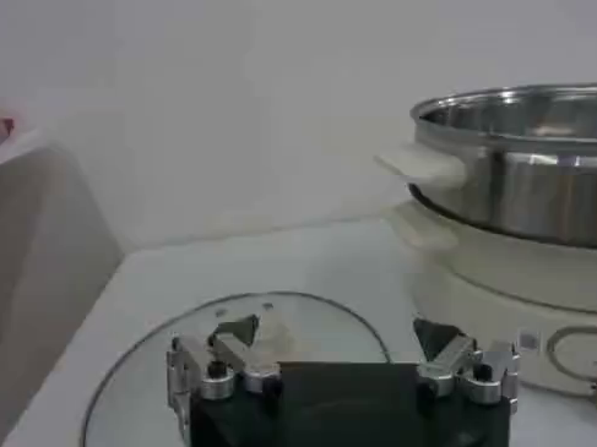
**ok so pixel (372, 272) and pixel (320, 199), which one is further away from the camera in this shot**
pixel (320, 199)

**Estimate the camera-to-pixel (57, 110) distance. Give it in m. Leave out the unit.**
0.610

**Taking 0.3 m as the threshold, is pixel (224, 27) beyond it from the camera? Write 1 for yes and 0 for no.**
1

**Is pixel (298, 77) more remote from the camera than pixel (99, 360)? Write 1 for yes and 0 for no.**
1

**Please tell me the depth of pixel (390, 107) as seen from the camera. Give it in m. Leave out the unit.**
0.625

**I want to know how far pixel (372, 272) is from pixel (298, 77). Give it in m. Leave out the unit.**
0.306

